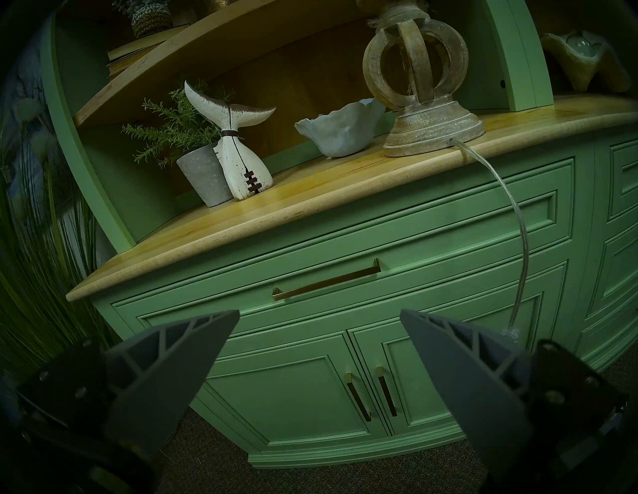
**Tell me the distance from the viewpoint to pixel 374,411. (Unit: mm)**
Somewhere near 522 mm.

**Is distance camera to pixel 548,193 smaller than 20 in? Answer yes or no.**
yes

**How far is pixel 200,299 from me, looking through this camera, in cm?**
Around 38.5 cm.

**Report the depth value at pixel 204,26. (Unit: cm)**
Roughly 32.4 cm from the viewpoint.

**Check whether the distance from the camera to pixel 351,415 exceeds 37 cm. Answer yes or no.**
yes

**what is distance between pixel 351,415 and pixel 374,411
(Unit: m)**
I get 0.057 m.

